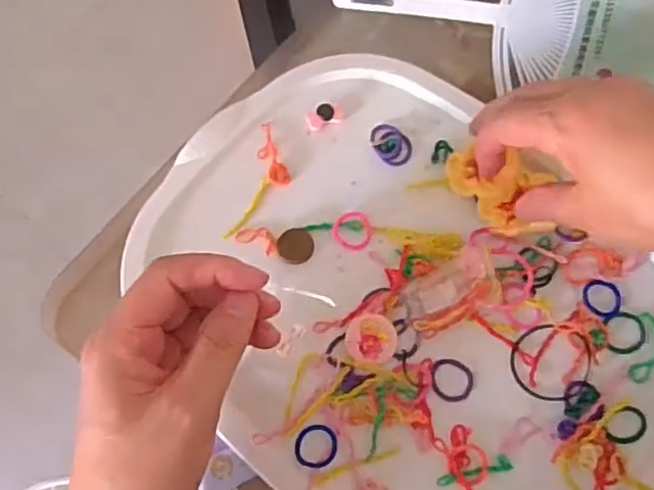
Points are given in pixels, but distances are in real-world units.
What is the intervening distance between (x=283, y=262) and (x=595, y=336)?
0.567 ft

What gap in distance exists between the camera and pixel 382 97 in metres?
0.416

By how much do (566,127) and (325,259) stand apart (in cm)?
15.3

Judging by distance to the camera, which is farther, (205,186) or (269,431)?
(205,186)

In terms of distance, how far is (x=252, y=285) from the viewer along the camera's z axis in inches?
11.49

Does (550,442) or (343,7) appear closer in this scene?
(550,442)

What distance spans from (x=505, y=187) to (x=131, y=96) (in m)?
1.445

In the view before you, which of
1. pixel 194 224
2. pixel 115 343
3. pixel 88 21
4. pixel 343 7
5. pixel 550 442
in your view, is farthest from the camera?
pixel 88 21

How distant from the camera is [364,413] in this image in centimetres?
34.9

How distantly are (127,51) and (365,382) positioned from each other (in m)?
1.480

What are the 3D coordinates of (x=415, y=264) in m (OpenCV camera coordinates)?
(0.049, 0.011, 0.370)

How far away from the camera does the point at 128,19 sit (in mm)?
1621

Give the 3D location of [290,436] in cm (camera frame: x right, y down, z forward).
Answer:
(-1.9, 9.9, 34.8)

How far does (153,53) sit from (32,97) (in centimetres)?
30.7

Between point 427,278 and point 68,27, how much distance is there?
1474 millimetres

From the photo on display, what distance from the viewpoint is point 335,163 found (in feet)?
1.328

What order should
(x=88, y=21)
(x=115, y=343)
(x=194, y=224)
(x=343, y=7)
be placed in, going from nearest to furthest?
(x=115, y=343) < (x=194, y=224) < (x=343, y=7) < (x=88, y=21)

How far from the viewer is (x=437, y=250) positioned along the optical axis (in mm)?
375

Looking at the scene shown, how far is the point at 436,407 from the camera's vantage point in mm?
353

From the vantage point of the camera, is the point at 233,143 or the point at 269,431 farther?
the point at 233,143

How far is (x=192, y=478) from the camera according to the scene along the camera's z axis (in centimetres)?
26.7

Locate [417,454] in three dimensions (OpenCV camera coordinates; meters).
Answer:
(0.046, 0.108, 0.343)

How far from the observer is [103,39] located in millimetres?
1602
